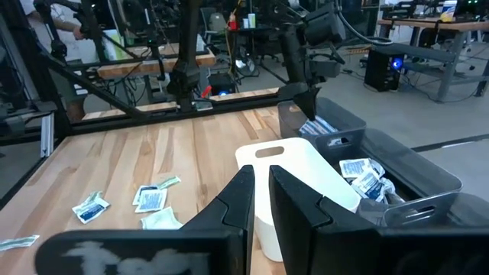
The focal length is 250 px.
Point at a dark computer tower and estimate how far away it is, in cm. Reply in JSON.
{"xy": [386, 59], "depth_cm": 292.8}
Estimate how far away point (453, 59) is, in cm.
210.3
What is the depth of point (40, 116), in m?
0.668
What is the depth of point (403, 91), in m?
3.066
